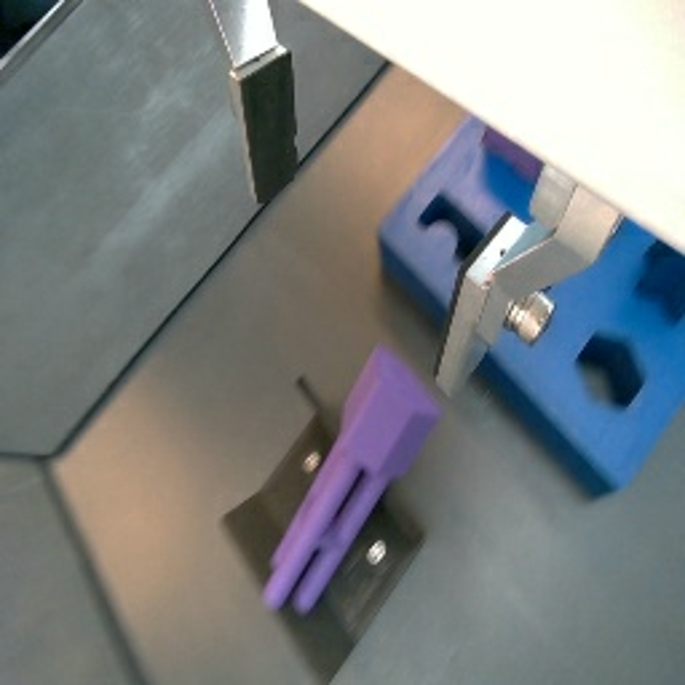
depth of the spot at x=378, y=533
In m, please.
0.331 m.
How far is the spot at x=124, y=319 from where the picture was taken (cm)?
41.1 cm.
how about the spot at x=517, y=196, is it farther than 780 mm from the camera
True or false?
False.
